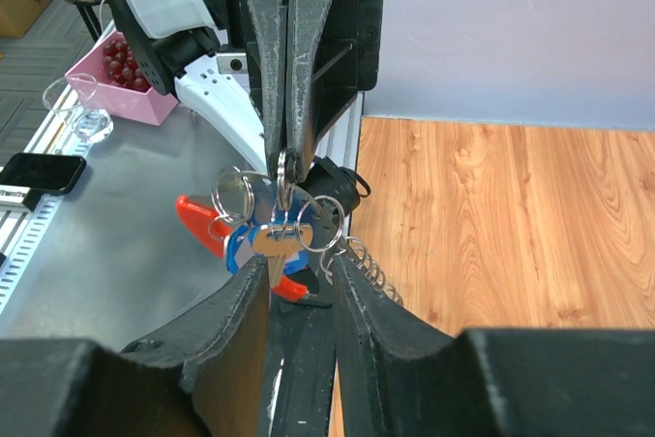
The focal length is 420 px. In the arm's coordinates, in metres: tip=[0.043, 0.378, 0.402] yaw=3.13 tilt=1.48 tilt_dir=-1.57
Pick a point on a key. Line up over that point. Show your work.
Key: pixel (276, 243)
Going straight down, the gripper lands at: (315, 426)
Error right in the picture: about -0.004 m
Error up in the picture: about 0.012 m
Picture right, in the arm's axes = (cos(yaw), sin(yaw)) = (cos(3.13), sin(3.13)) = (-1.000, 0.012)
Picture up, in the arm's axes = (-sin(yaw), cos(yaw)) = (-0.012, -1.000)
Move = error right * picture right + error up * picture up = -0.004 * (-1.000, 0.012) + 0.012 * (-0.012, -1.000) = (0.004, -0.012) m
Target = tip + move = (0.043, 0.378) + (0.004, -0.012) = (0.047, 0.366) m
Length of the move = sqrt(0.004^2 + (-0.012)^2) = 0.013 m
Lined up before the move (within 0.02 m)? 0.013 < 0.02, so yes
